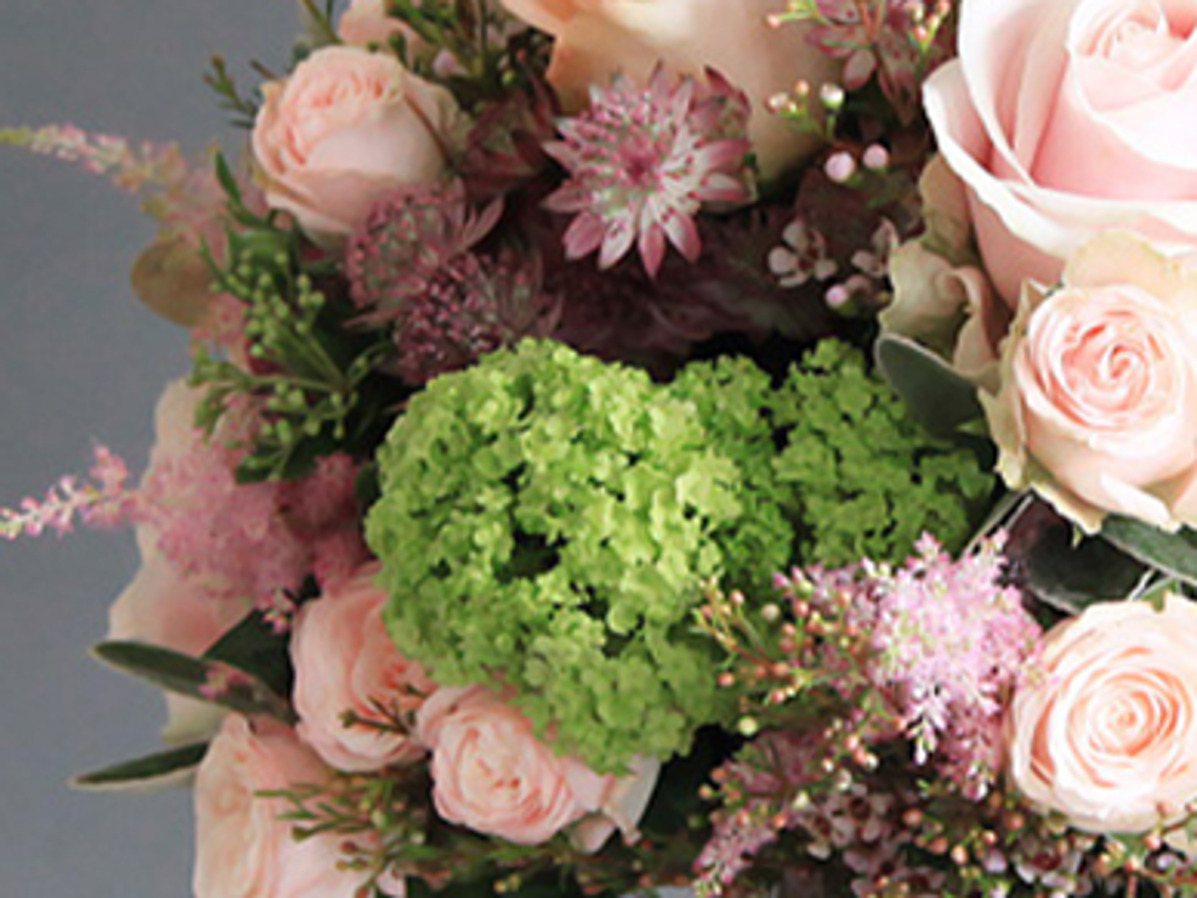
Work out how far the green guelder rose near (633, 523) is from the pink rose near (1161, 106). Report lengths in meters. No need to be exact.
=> 0.10 m or so.
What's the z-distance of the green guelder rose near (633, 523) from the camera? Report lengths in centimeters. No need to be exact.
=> Maybe 74 cm.
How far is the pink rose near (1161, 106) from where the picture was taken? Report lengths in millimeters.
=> Around 737 mm.
